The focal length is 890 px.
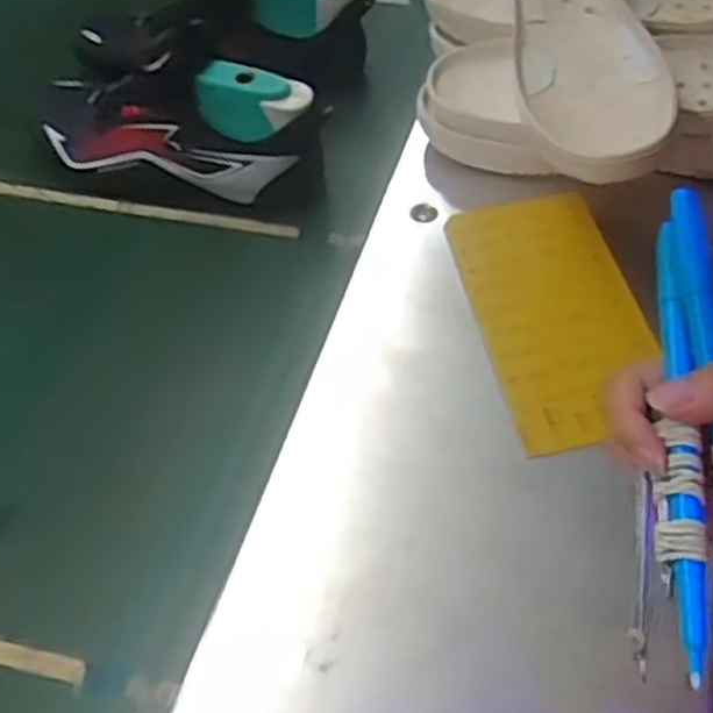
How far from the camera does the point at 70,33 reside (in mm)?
755

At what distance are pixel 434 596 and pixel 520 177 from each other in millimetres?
302

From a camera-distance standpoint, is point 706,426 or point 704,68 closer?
point 706,426

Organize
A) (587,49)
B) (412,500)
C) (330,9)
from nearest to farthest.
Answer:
1. (412,500)
2. (587,49)
3. (330,9)

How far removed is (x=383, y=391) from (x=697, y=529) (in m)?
0.254

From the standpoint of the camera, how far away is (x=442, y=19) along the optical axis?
2.151 feet

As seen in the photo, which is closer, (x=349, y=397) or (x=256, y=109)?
(x=349, y=397)

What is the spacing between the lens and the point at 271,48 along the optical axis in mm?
699

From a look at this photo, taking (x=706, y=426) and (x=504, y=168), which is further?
(x=504, y=168)

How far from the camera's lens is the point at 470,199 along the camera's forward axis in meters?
0.624

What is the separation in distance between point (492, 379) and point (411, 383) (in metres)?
0.047

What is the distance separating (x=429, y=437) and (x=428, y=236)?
15.0cm

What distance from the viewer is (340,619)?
0.438 metres

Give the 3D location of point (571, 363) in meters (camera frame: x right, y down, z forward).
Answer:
(0.125, 0.004, 0.509)

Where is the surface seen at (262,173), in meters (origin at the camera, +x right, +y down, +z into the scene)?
(-0.065, -0.128, 0.624)

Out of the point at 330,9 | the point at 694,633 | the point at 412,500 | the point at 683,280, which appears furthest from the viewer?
the point at 330,9

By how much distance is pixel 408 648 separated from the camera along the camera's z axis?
0.430 meters

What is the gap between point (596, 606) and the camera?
42.7 centimetres

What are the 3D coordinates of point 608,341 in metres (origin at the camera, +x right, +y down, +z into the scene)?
(0.147, -0.009, 0.509)

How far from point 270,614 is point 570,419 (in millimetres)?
186

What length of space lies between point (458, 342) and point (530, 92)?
17.4cm

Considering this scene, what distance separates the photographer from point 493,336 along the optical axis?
1.734ft

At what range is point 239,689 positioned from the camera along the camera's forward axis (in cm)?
42.4
